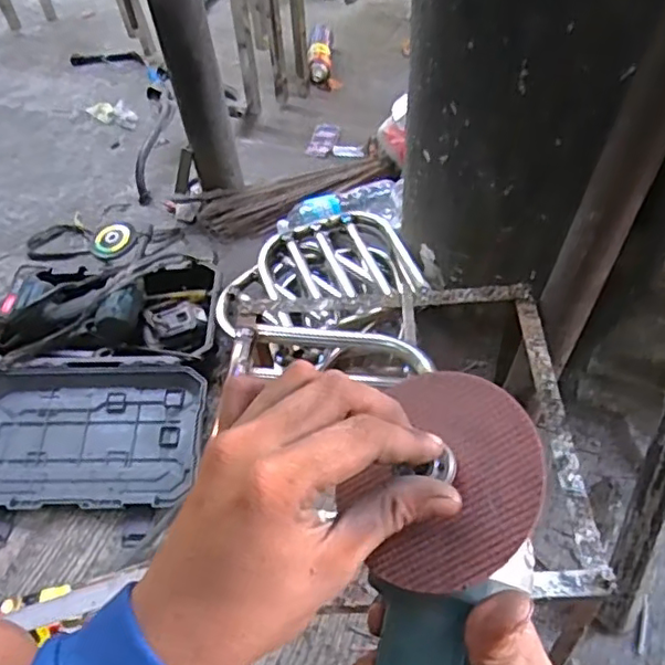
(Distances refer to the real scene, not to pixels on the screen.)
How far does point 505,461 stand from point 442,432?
3.4cm

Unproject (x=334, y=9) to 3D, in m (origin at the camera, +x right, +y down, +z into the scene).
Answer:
(0.005, -0.957, 1.944)

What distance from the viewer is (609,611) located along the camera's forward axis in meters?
0.803

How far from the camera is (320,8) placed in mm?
1944

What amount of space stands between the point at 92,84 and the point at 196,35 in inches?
31.10

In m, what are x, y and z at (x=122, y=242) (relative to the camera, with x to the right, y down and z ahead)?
(-0.427, -0.183, 1.333)

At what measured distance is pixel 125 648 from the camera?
25.5 cm

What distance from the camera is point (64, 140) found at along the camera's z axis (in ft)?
5.329

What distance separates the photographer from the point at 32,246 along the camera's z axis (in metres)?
1.366

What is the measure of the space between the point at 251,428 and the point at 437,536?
0.104 meters

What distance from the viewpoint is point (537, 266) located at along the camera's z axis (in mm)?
958

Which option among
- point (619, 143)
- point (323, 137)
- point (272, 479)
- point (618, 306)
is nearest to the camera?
point (272, 479)

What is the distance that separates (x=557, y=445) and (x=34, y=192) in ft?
4.274

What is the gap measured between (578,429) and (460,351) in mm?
225

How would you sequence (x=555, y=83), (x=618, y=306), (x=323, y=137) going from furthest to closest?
1. (x=323, y=137)
2. (x=618, y=306)
3. (x=555, y=83)

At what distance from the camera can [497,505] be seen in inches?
11.52

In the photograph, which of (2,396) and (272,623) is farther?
(2,396)

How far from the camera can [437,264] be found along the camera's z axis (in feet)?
3.436

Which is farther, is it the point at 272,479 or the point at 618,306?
the point at 618,306

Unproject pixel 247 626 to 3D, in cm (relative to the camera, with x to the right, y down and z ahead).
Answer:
(-3.2, 11.2, 25.0)

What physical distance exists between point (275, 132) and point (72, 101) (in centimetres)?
56.0

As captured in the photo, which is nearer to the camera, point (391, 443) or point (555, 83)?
point (391, 443)

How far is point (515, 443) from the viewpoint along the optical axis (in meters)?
0.301
